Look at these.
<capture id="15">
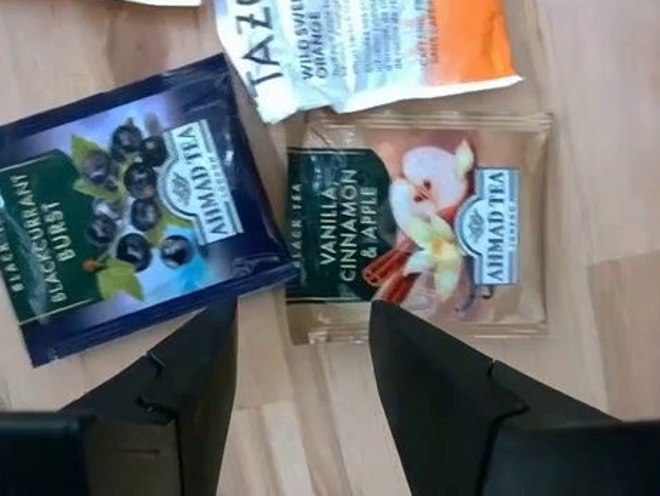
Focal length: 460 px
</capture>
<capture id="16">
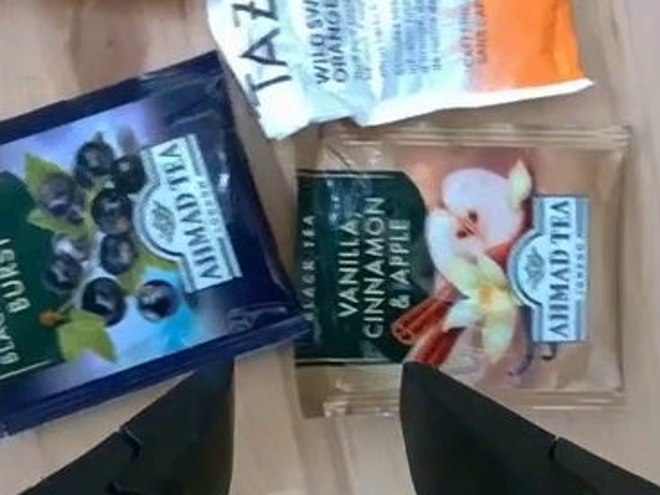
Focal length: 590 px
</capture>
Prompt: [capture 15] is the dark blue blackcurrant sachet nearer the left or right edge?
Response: left

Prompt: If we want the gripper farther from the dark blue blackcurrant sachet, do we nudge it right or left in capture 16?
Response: right

